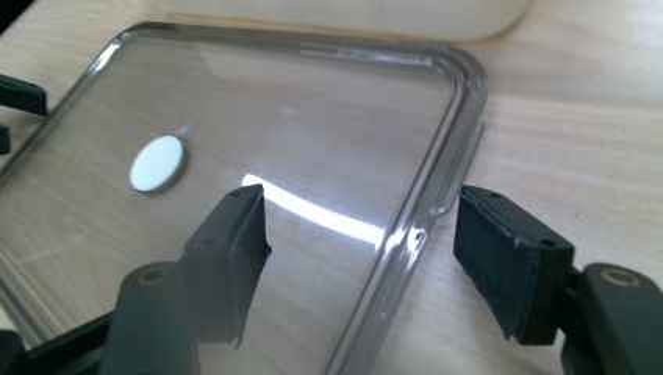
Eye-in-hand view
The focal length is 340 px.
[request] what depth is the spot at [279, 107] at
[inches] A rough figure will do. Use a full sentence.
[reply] The z-distance from the camera to the spot at [279, 107] is 7 in.
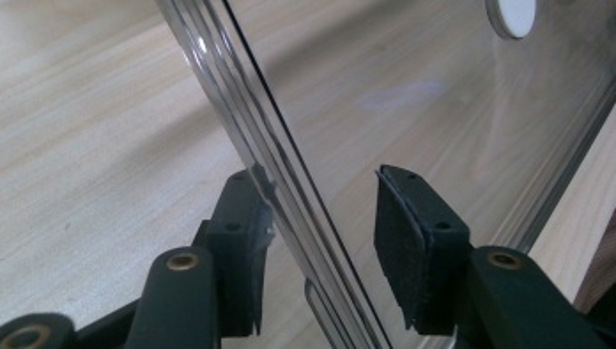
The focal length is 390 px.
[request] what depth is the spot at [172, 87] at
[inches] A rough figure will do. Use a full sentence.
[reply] The z-distance from the camera to the spot at [172, 87] is 7 in.
